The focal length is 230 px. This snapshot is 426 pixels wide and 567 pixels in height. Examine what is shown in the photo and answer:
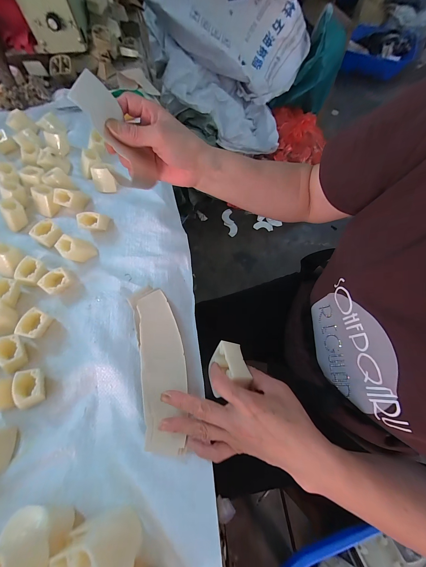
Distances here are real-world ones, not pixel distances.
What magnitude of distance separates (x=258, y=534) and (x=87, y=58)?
1.462 meters

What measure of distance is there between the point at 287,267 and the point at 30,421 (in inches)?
42.61

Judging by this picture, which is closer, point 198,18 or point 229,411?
point 229,411

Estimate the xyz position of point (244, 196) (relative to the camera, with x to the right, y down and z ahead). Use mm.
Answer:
(45, -124, 326)

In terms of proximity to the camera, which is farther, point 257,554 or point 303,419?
point 257,554

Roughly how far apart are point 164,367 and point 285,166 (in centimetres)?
31.9

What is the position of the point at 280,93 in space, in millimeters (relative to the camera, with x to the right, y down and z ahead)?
(326, -913, 1104)

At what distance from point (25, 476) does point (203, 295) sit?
0.893 meters

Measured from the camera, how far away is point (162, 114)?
0.835 ft

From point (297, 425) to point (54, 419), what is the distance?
27.8cm

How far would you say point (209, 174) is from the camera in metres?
0.288

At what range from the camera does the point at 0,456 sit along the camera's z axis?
243 millimetres

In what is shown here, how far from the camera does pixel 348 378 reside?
25.8cm

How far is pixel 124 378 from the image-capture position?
28.0cm

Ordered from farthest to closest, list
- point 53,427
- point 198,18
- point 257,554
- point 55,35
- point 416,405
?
point 198,18, point 257,554, point 55,35, point 53,427, point 416,405

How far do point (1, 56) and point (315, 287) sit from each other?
2.742ft

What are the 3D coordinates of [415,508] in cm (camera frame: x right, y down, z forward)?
(18.2, 20.3, 19.6)

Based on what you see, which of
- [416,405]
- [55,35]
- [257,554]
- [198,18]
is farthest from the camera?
[198,18]

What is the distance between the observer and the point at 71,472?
9.72 inches

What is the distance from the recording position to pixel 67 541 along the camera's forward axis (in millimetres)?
203

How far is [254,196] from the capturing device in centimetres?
32.9

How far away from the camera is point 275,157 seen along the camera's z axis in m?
1.146

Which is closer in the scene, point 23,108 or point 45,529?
point 45,529
